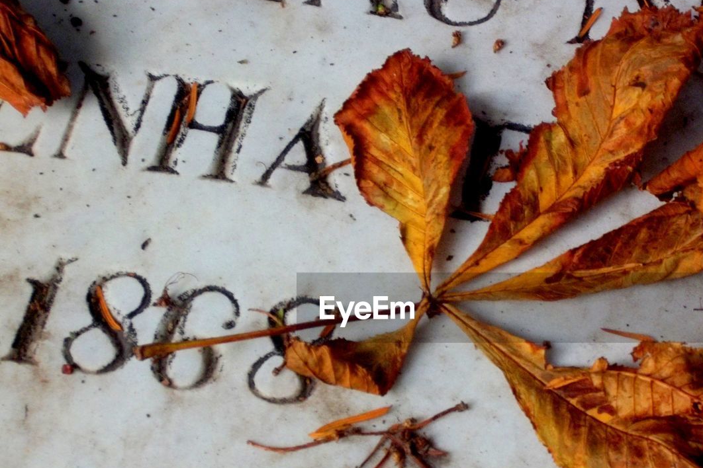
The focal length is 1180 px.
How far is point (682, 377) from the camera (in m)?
0.300
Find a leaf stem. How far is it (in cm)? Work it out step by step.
Location: (236, 338)
Edge pixels: (135, 353), (417, 307)
Apparent size = √((417 − 135)² + (353 − 307)²) = 286 px
Physical size ≈ 7.6 cm
Distance from the camera = focal length × physical size ÷ apparent size = 1180 × 7.6 ÷ 286 = 31.4 cm
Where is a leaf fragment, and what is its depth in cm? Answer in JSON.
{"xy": [657, 455], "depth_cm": 29.8}
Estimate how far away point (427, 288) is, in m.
0.318
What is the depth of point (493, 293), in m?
0.317
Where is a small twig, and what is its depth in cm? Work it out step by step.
Location: (390, 436)
Edge pixels: (247, 443), (466, 407)
Apparent size = √((466 − 247)² + (443 − 407)²) = 222 px
Physical size ≈ 6.0 cm
Distance from the camera = focal length × physical size ÷ apparent size = 1180 × 6.0 ÷ 222 = 31.9 cm
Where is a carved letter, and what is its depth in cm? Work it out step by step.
Location: (222, 131)
Edge pixels: (147, 167), (266, 90)
Apparent size = √((266 − 147)² + (167 − 90)²) = 142 px
Physical size ≈ 4.1 cm
Distance from the camera = focal length × physical size ÷ apparent size = 1180 × 4.1 ÷ 142 = 34.1 cm
